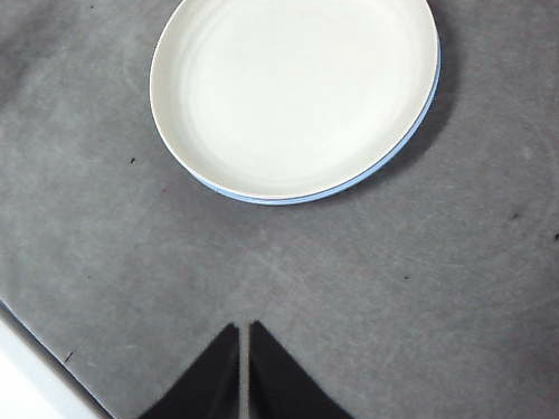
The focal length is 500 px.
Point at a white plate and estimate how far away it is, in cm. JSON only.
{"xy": [295, 66], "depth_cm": 38.0}
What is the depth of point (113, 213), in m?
0.40
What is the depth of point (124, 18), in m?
0.47
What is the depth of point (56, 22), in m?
0.49
